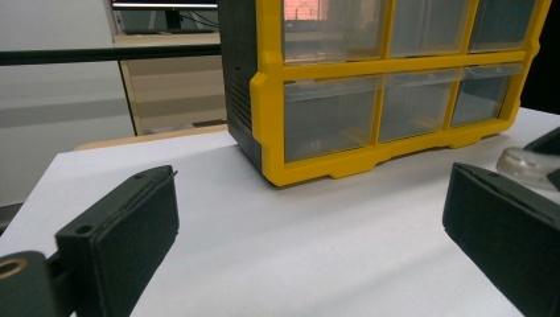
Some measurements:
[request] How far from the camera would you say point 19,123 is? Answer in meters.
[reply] 1.087
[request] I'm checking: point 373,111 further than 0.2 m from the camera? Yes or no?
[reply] Yes.
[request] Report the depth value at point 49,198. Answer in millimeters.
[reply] 275
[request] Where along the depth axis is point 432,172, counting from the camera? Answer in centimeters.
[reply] 31.8
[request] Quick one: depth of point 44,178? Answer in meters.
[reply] 0.309
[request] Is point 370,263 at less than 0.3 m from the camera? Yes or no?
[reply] Yes.
